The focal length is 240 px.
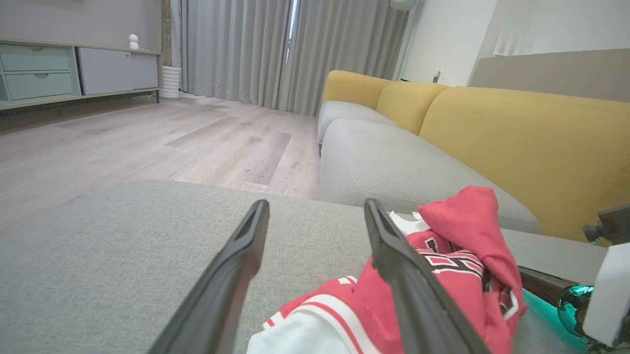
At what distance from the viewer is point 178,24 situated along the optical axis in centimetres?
300.9

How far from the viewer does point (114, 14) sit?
204.7 centimetres

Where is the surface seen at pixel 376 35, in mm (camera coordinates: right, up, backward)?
(800, 1993, -3099)

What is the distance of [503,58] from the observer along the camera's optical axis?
135.3cm

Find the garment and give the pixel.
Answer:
(467, 223)

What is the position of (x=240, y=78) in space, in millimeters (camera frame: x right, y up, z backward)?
(-1032, 1513, -3310)

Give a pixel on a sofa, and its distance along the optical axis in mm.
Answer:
(517,142), 812 mm

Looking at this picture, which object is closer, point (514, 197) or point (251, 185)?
point (514, 197)

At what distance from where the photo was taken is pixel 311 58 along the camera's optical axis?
10.549ft

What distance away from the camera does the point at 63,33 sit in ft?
5.399

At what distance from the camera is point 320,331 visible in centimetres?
12.9

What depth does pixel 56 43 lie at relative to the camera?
1318 millimetres

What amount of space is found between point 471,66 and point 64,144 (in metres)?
2.508

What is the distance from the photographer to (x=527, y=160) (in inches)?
29.84

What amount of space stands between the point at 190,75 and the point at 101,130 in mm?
2145

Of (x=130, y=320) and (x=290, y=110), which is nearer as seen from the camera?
(x=130, y=320)

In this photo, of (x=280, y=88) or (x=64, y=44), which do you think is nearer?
(x=64, y=44)

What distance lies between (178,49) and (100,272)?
12.430ft

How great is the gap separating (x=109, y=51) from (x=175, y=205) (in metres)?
2.177
